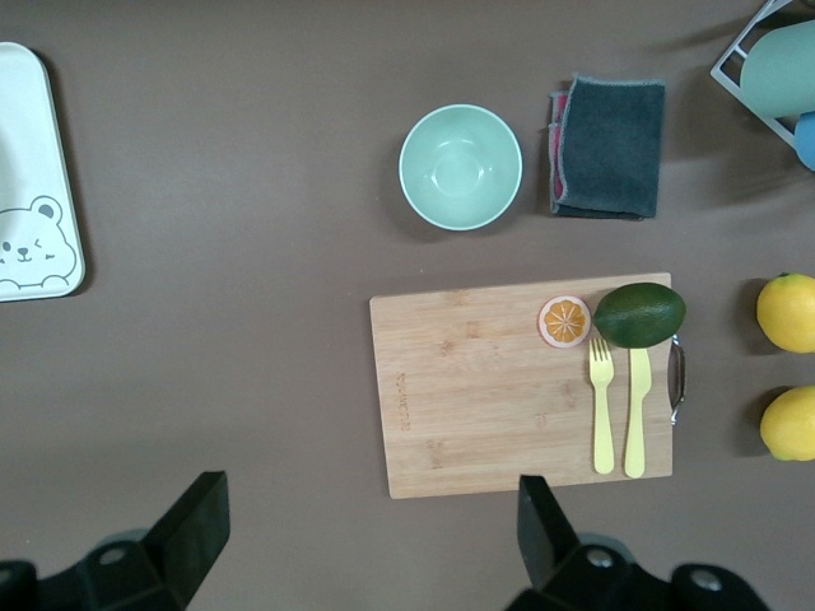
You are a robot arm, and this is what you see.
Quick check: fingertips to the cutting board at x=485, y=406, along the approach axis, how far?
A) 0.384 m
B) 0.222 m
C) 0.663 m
A)
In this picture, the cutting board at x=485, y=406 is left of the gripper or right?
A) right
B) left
A)
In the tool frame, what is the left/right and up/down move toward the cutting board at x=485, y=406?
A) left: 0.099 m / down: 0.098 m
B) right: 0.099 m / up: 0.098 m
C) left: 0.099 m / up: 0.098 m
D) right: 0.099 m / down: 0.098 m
D)
